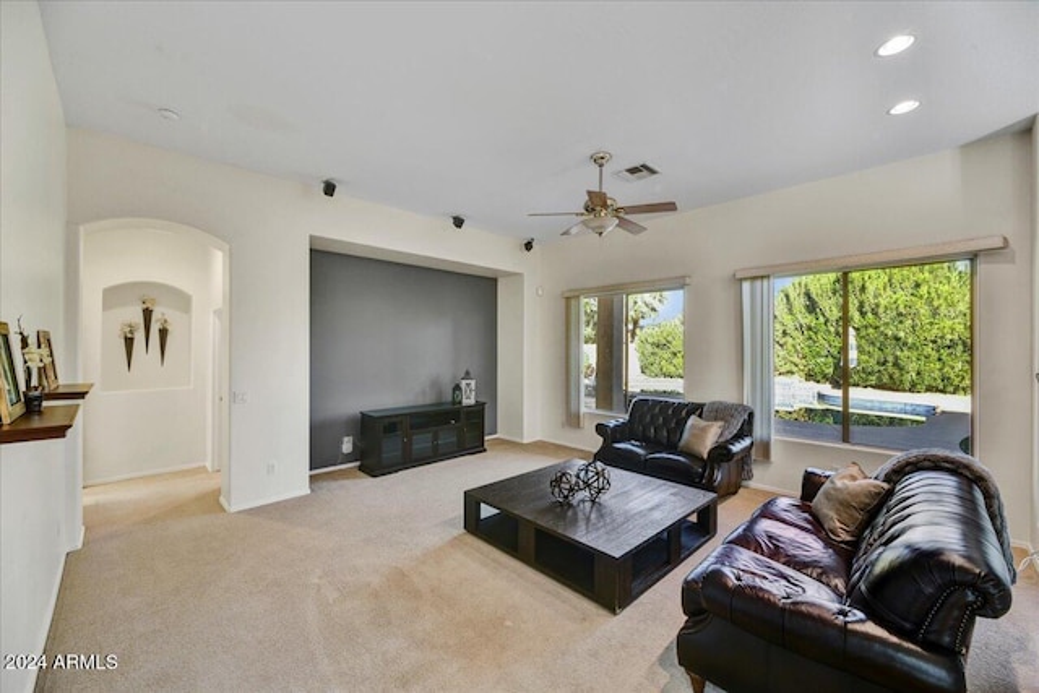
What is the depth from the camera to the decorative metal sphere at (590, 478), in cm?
312.5
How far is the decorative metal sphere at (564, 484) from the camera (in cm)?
307.8
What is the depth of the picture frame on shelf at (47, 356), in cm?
228.1
